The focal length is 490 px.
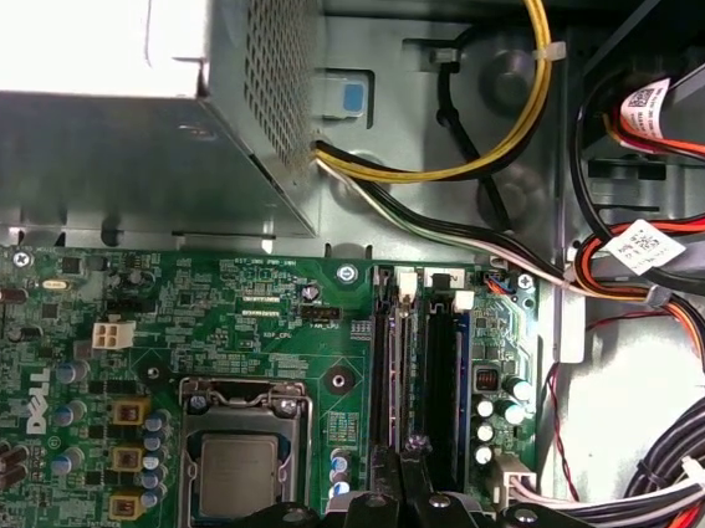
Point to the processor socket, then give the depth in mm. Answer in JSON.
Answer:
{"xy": [235, 473], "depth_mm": 191}

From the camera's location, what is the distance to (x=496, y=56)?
217 mm

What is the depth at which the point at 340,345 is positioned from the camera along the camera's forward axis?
20.0 centimetres

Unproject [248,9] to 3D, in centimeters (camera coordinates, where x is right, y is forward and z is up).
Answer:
(-1.7, 8.2, 4.2)

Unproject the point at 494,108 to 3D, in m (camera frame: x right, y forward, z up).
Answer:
(0.062, 0.216, 0.068)

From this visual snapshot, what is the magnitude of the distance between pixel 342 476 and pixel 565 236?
0.447 feet

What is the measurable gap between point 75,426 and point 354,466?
0.376 feet

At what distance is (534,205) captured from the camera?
0.212 metres

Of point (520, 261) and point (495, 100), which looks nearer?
point (520, 261)

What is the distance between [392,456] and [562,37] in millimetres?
188

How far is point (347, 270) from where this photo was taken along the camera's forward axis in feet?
0.662

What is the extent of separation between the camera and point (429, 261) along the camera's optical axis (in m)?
0.208

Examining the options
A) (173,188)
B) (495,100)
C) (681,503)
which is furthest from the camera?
(495,100)

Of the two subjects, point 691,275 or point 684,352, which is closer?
point 691,275

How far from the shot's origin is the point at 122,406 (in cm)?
19.5

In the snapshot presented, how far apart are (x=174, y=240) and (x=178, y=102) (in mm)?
155

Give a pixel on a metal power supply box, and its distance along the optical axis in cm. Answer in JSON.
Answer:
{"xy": [97, 133], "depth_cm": 7.8}

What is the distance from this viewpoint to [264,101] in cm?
9.8

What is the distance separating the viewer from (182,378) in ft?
0.656
